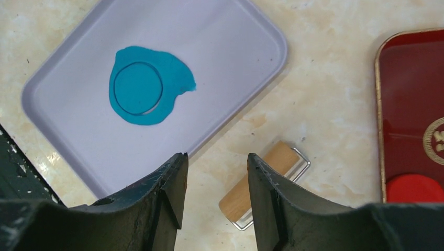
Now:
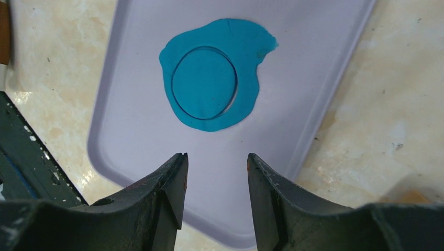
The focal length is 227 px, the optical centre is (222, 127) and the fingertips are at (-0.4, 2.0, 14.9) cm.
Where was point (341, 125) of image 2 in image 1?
[269, 124]
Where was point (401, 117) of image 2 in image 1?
[304, 120]
